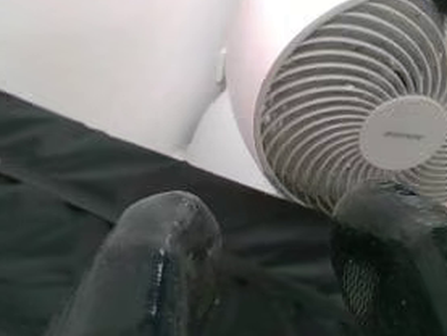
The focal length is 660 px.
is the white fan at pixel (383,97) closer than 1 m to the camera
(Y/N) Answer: Y
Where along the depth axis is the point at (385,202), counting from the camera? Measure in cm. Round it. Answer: Looks like 9 cm.
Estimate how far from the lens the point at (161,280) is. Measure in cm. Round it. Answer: It's roughly 7 cm from the lens.
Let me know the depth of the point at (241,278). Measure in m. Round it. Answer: It's about 0.49 m away.
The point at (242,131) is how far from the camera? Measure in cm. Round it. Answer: Somewhere near 57 cm.
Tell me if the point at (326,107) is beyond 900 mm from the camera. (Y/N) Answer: N
